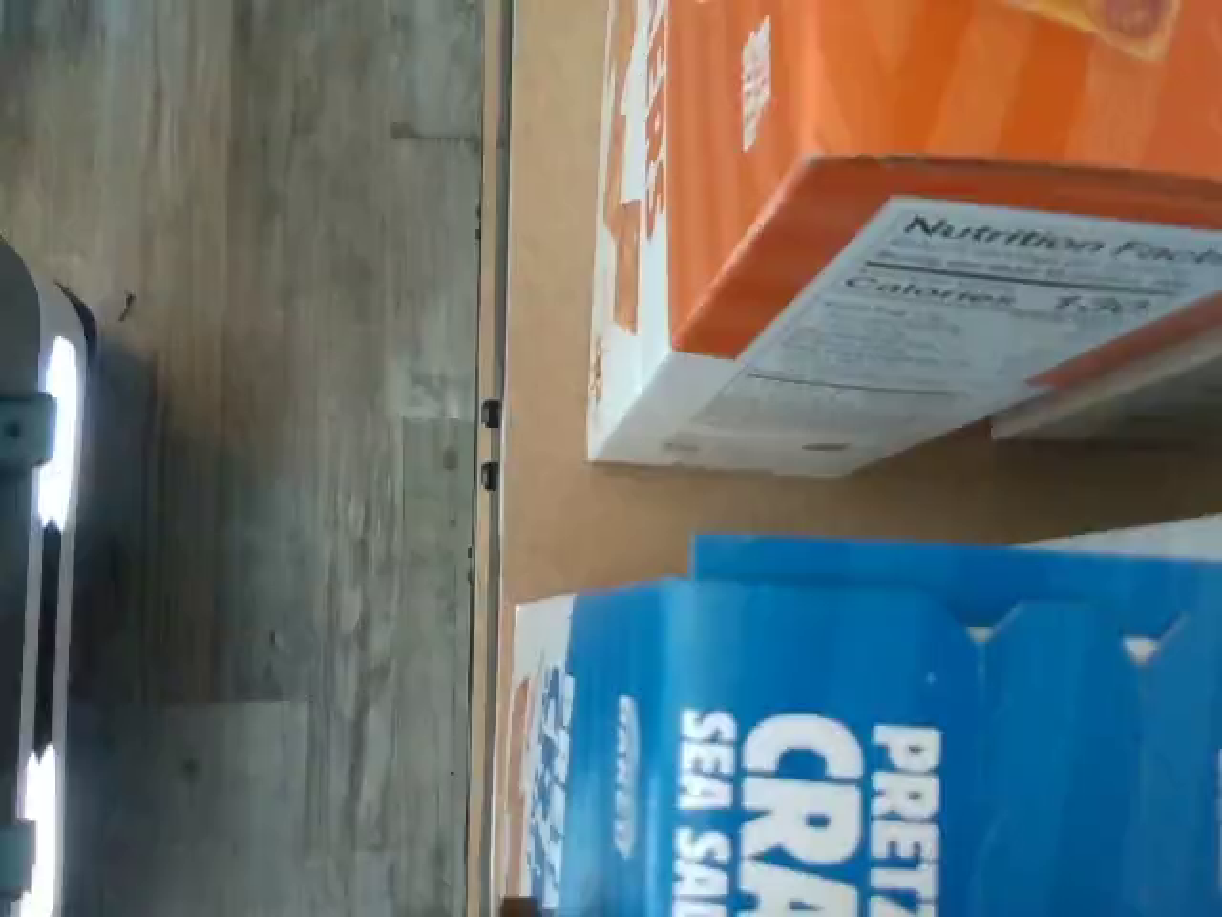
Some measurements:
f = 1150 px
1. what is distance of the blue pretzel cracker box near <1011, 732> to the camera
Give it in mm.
Approx. 106 mm
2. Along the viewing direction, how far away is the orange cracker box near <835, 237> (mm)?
Approx. 135 mm
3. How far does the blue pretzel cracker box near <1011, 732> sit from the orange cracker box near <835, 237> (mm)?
Approx. 60 mm
